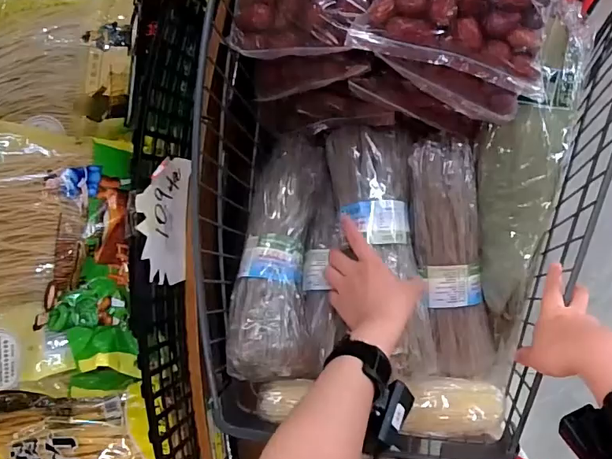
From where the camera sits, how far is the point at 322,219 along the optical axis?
0.629 m

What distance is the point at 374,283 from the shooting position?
49.2 cm

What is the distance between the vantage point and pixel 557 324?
0.366m

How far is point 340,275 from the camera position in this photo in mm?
534

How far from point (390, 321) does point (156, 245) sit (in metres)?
0.266

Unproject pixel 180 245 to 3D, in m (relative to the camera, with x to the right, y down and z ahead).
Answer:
(-0.154, 0.010, 0.575)

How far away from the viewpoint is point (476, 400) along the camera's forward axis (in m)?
0.517

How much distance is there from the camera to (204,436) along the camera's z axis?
583mm

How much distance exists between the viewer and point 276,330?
53.2 cm

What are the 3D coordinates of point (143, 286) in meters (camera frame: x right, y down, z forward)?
(-0.174, 0.046, 0.490)

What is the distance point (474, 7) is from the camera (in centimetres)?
39.1

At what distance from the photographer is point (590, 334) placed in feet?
1.045

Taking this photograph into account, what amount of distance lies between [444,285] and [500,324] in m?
0.097

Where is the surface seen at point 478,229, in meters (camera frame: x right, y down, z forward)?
(0.206, -0.002, 0.559)
